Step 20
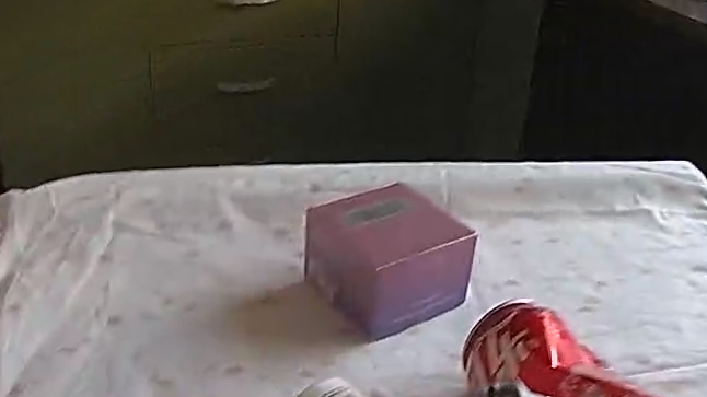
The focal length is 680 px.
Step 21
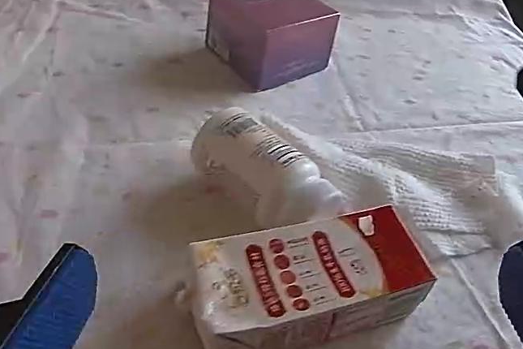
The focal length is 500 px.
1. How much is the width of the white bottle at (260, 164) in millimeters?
About 42 mm, judging by the image.
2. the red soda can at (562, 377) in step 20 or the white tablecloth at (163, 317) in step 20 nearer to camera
The red soda can, it seems.
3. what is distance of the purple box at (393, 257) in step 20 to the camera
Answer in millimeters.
Depth: 384 mm.
